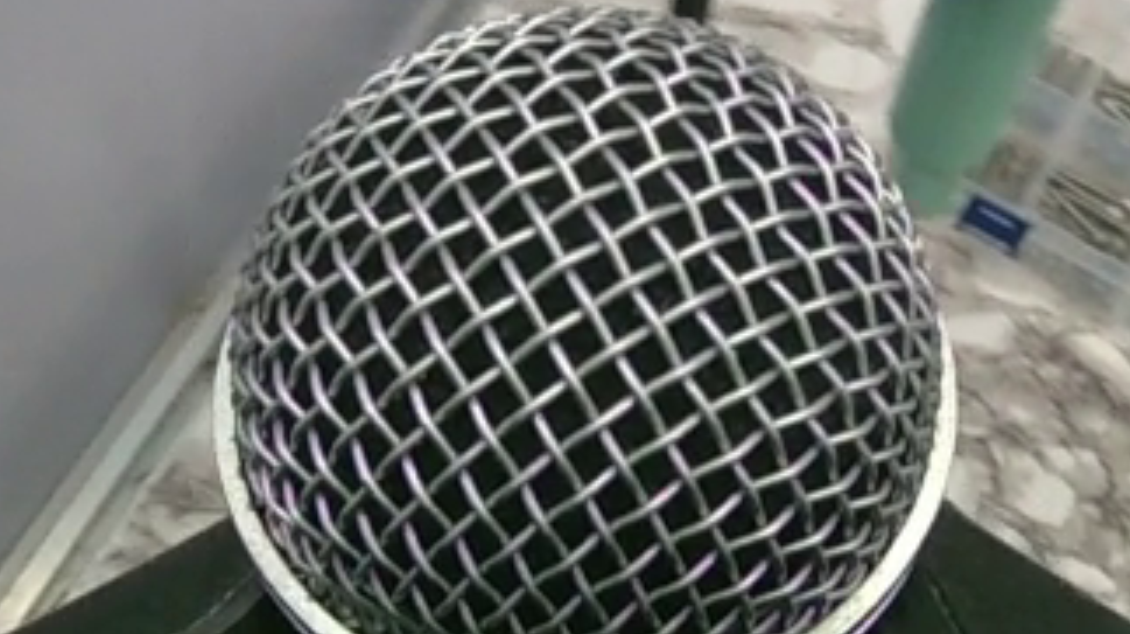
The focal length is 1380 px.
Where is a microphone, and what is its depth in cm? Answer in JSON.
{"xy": [585, 380], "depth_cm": 8.3}
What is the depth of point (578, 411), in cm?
8.3
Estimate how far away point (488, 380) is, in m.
0.083
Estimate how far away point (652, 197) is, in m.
0.088
